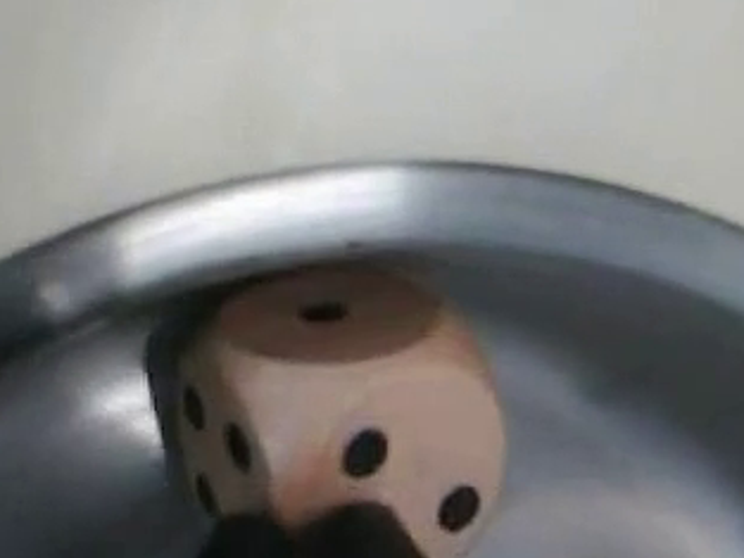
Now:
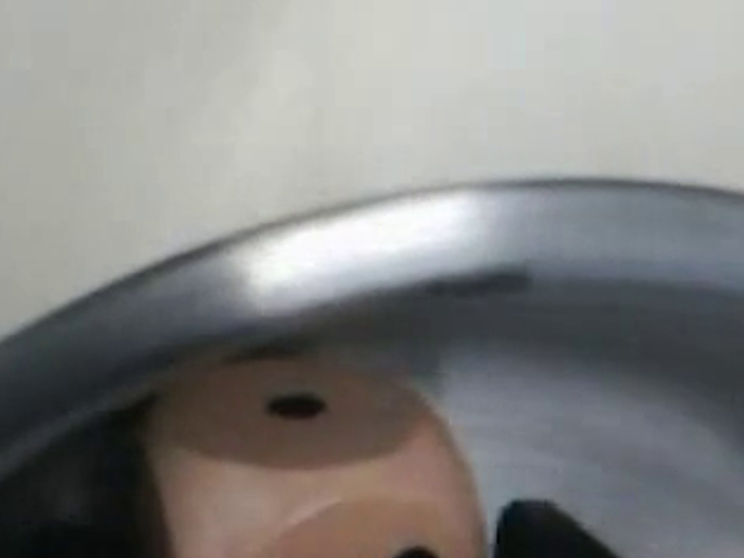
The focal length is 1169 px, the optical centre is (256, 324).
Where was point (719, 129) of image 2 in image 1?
[603, 122]
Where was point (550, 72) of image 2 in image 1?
[469, 66]
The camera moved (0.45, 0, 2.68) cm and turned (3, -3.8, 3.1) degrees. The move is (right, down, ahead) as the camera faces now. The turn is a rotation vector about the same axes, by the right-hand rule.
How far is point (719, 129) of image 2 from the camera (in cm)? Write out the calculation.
In image 1: (603, 122)
Lens distortion: small
Corrected for the turn = (603, 122) rotated by (-3, 3.8, -3.1) degrees = (676, 160)
Disparity in x = 676 − 719 = -43 px
Pixels from centre = 676 − 256 = 420 px
Depth = (focal length × move right − pixels from centre × move ahead) / disparity = (1169 × 0.45 − 420 × 2.68) / (-43) = (526.05 − 1125.6) / (-43) = -599.55 / (-43) = 13.9 cm
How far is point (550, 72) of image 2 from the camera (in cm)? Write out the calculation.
In image 1: (469, 66)
Lens distortion: small
Corrected for the turn = (469, 66) rotated by (-3, 3.8, -3.1) degrees = (535, 113)
Disparity in y = 113 − 72 = 41 px
Pixels from centre = 113 − 324 = -211 px
Depth = (focal length × move down − pixels from centre × move ahead) / disparity = (1169 × 0 − (-211) × 2.68) / 41 = (0 − (-565.48)) / 41 = 565.48 / 41 = 13.8 cm
